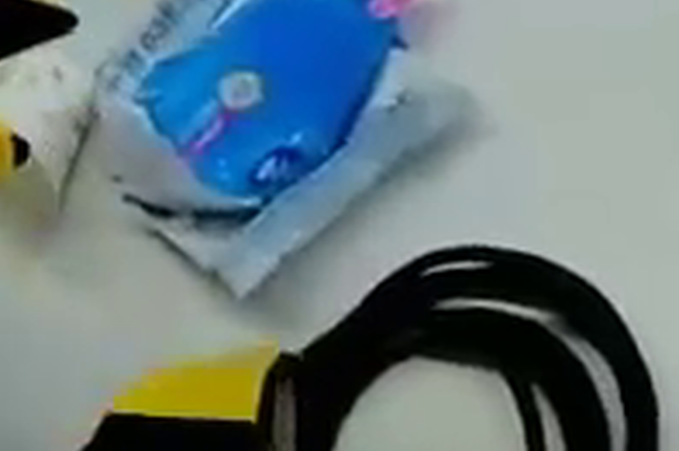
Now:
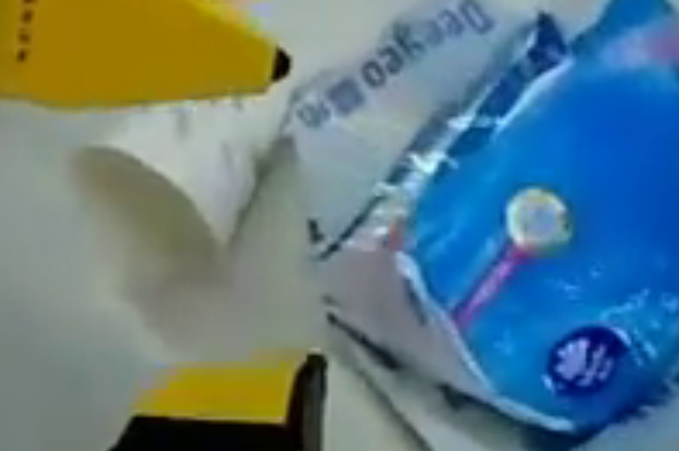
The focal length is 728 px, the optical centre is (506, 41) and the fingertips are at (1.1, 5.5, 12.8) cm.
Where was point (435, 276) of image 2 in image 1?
[169, 133]
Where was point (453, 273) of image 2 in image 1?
[180, 128]
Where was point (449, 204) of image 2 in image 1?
[174, 81]
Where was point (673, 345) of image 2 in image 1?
[333, 147]
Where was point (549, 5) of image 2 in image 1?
out of view
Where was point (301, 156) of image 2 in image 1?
[102, 112]
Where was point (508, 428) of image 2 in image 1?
[230, 225]
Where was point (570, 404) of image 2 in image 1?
[261, 192]
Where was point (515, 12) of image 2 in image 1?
out of view
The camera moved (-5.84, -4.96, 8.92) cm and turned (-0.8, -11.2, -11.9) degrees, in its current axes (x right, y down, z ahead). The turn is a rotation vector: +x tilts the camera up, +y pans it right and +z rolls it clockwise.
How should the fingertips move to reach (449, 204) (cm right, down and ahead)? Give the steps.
In image 1: (174, 81)
Lens distortion: large, but it has little effect on this depth
With the camera's turn undone = (174, 81) rotated by (0.8, 11.2, 11.9) degrees = (333, 18)
Parallax in y = 18 - 204 = -186 px
Pixels from centre = 18 - 41 = -23 px
Depth = (focal length * move down - pixels from centre * move ahead) / parallax = (728 * (-4.96) - (-23) * 8.92) / (-186) = (-3610.88 - (-205.16)) / (-186) = -3405.72 / (-186) = 18.3 cm
Right of the camera = (x - centre x) * depth / focal length = (449 - 506) * 18.3 / 728 = -1.4 cm
Down from the camera = (y - centre y) * depth / focal length = (204 - 41) * 18.3 / 728 = 4.1 cm
Offset = (right, down, depth) - fingertips = (-1.4, 4.1, 18.3) - (1.1, 5.5, 12.8) = (-2.5, -1.4, 5.5) cm
Would closing now pinch that exact spot? no
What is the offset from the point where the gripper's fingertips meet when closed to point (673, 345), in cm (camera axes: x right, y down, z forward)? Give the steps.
In image 1: (333, 147)
Lens distortion: too large to triangulate
Depth by eye ≈ 16.3 cm
Right of the camera ≈ 4.1 cm
Down from the camera ≈ 7.4 cm
Offset = (right, down, depth) - fingertips = (4.1, 7.4, 16.3) - (1.1, 5.5, 12.8) = (3.0, 1.9, 3.5) cm
Would closing now pinch that exact spot? no
